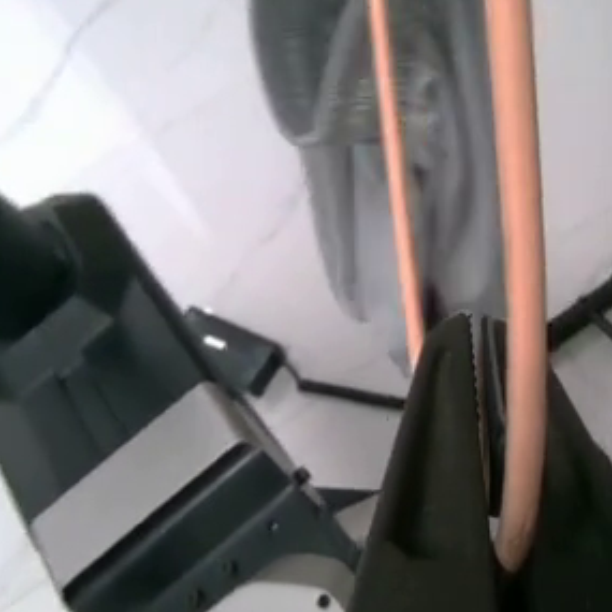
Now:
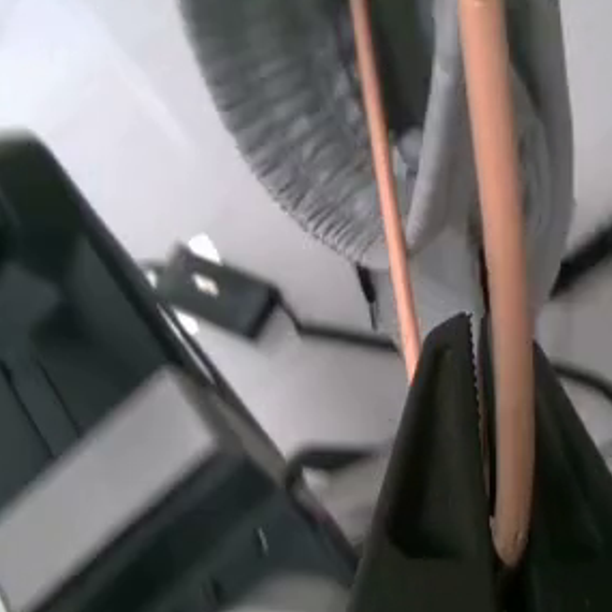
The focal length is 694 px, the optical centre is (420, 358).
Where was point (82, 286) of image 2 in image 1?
[131, 317]
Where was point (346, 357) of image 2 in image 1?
[342, 412]
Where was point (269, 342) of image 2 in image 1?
[271, 396]
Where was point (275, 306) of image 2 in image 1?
[279, 364]
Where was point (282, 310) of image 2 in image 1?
[285, 367]
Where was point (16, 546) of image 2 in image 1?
[64, 527]
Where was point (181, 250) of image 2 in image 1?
[194, 312]
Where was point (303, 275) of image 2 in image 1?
[307, 333]
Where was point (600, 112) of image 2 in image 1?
[581, 194]
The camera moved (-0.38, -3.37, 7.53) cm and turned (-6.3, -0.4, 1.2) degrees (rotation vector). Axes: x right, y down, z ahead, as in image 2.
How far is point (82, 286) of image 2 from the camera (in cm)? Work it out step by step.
In image 1: (131, 317)
Lens distortion: small
Corrected for the turn = (131, 317) rotated by (6.3, 0.4, -1.2) degrees = (132, 246)
Parallax in x = 132 − 82 = 50 px
Pixels from centre = 132 − 420 = -288 px
Depth = (focal length × move right − pixels from centre × move ahead) ÷ parallax = (694 × (-0.38) − (-288) × 7.53) ÷ 50 = (-263.72 − (-2168.64)) ÷ 50 = 1904.92 ÷ 50 = 38.1 cm
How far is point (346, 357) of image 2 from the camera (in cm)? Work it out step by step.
In image 1: (342, 412)
Lens distortion: small
Corrected for the turn = (342, 412) rotated by (6.3, 0.4, -1.2) degrees = (347, 337)
Parallax in y = 337 − 357 = -20 px
Pixels from centre = 337 − 358 = -21 px
Depth = (focal length × move down − pixels from centre × move ahead) ÷ parallax = (694 × (-3.37) − (-21) × 7.53) ÷ (-20) = (-2338.78 − (-158.13)) ÷ (-20) = -2180.65 ÷ (-20) = 109.0 cm
